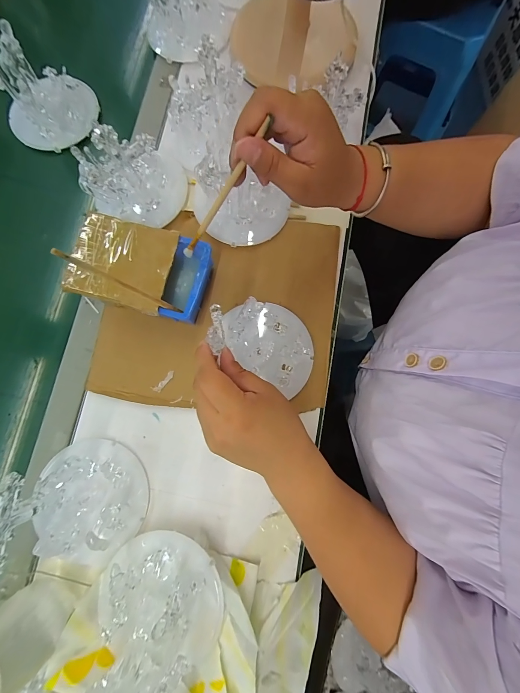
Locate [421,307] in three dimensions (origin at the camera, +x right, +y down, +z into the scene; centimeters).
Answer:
(15.3, -3.7, 26.9)

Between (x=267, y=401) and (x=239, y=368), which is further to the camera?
(x=239, y=368)

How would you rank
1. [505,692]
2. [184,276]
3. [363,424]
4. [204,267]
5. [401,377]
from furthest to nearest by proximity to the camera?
[184,276], [204,267], [363,424], [401,377], [505,692]

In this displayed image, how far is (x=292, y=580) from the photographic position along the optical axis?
0.313 meters

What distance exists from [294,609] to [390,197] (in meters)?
0.451

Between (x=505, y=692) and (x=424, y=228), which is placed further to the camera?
(x=424, y=228)

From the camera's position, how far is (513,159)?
0.263 metres

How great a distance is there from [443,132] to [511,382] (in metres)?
1.340

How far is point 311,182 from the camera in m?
0.220

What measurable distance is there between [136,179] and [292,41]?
32.9 cm

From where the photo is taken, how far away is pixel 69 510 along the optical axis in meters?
0.315

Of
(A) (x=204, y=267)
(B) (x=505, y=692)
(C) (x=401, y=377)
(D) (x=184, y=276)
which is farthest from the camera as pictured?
(D) (x=184, y=276)

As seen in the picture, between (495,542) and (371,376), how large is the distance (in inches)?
7.07

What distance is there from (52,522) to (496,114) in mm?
1664

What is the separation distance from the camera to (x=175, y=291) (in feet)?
1.188

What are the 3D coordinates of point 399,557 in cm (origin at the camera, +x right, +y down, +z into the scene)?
(12.0, 18.0, 24.4)

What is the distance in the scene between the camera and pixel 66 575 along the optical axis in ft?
1.061

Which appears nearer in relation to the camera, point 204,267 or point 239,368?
point 239,368

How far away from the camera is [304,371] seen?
13.68 inches

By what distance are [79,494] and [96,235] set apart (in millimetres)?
295

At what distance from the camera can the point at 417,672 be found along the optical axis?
0.216 metres

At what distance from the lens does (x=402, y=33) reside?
2.651ft

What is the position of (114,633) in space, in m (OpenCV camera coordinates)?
(-0.142, 0.281, 0.279)
